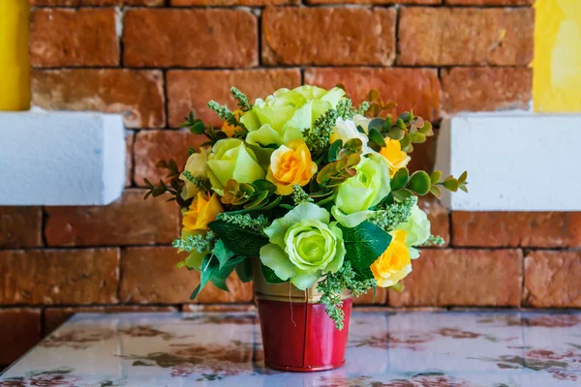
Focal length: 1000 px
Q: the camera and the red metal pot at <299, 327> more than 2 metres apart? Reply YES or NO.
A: NO.
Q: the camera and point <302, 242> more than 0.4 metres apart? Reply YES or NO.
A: YES.
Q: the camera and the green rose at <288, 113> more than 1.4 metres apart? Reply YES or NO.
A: NO.
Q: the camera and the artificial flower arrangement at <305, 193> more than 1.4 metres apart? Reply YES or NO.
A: NO.
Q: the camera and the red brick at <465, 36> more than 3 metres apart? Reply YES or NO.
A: NO.
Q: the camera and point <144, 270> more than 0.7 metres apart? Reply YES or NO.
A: YES.
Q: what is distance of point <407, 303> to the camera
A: 1.46 metres.
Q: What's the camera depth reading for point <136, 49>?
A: 1.43 metres.
